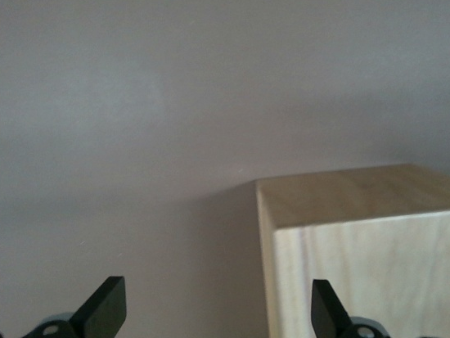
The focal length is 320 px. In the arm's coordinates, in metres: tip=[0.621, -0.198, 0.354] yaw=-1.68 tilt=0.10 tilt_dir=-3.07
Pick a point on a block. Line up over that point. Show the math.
Block: pixel (401, 236)
Spot straight below the gripper: (228, 173)
Gap right in the picture ≈ 0.177 m
Gap up in the picture ≈ -0.031 m
Picture right, in the arm's axes = (cos(yaw), sin(yaw)) = (cos(-1.68), sin(-1.68)) = (-0.109, -0.994)
Picture up, in the arm's axes = (-sin(yaw), cos(yaw)) = (0.994, -0.109)
Move = gap right × picture right + gap up × picture up = 0.177 × (-0.109, -0.994) + (-0.031) × (0.994, -0.109) = (-0.050, -0.173) m
Goal = tip + move = (0.621, -0.198) + (-0.050, -0.173) = (0.571, -0.371) m
Length of the move = √((-0.050)² + (-0.173)²) = 0.180 m
Lined up before the move (within 0.02 m)? 0.180 ≥ 0.02, so no
